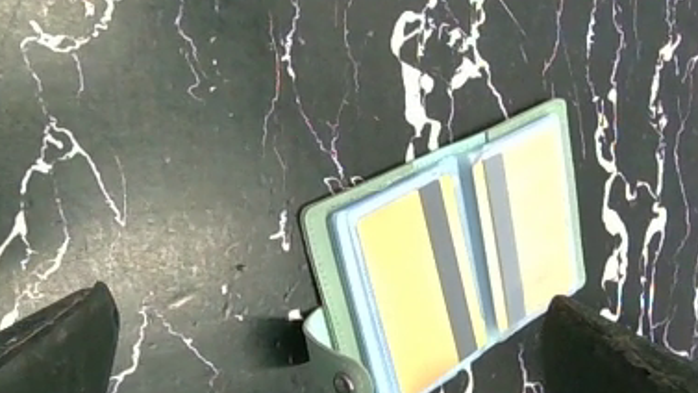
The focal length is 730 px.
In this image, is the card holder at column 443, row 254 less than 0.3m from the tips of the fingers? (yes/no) Yes
